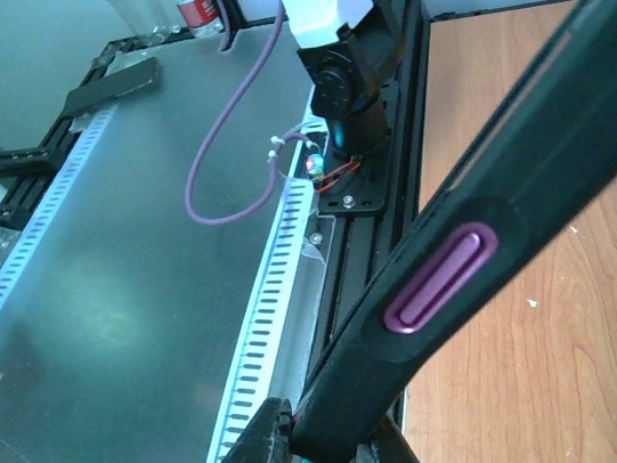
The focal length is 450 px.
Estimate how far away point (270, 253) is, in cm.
46.0
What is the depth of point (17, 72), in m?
1.037
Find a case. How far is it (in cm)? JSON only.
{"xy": [501, 211], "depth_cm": 5.3}
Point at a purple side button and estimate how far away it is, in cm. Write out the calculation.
Location: (440, 281)
Edges: (390, 330), (488, 227)
Apparent span = sqrt((488 - 390)**2 + (330 - 227)**2) = 142 px
Physical span ~ 2.0 cm
Distance from the camera = focal length * physical span / apparent span = 450 * 2.0 / 142 = 6.3 cm
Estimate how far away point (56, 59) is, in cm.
98.2
